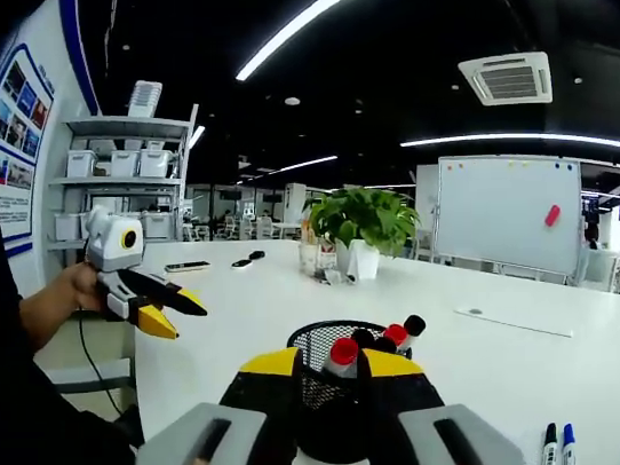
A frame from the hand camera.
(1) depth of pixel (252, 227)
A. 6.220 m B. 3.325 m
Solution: A. 6.220 m
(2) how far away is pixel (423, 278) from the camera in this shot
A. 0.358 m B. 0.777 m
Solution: B. 0.777 m
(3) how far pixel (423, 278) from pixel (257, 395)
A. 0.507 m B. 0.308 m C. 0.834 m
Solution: C. 0.834 m
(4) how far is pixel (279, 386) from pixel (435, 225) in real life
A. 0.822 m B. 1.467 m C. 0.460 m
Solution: B. 1.467 m
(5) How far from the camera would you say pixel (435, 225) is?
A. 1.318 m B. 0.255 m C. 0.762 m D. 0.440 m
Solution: A. 1.318 m
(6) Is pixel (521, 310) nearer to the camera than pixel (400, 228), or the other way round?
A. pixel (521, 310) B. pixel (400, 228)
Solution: A. pixel (521, 310)
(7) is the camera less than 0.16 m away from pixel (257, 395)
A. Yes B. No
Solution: A. Yes
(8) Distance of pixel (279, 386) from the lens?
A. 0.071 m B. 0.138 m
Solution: A. 0.071 m
